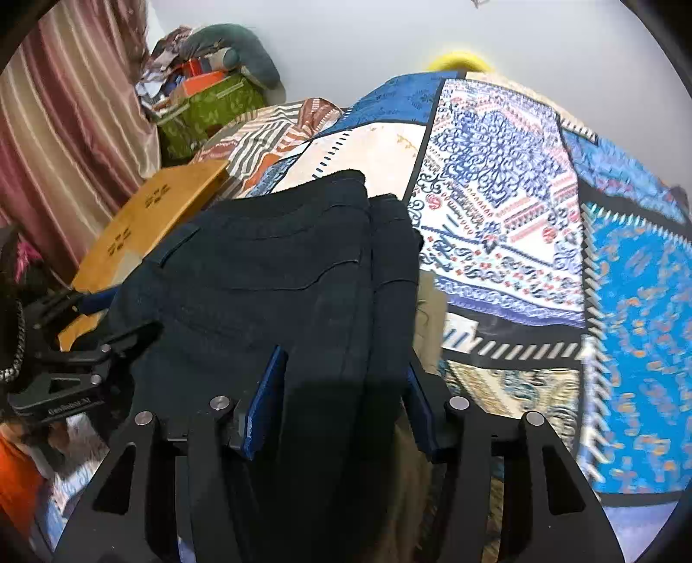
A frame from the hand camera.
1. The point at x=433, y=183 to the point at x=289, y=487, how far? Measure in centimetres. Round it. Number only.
26
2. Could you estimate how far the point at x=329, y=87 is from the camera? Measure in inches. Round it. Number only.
42
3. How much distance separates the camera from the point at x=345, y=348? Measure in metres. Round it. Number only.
0.11
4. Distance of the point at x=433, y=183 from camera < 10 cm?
nope
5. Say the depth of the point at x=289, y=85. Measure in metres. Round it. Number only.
1.10
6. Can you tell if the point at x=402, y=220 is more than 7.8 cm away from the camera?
yep
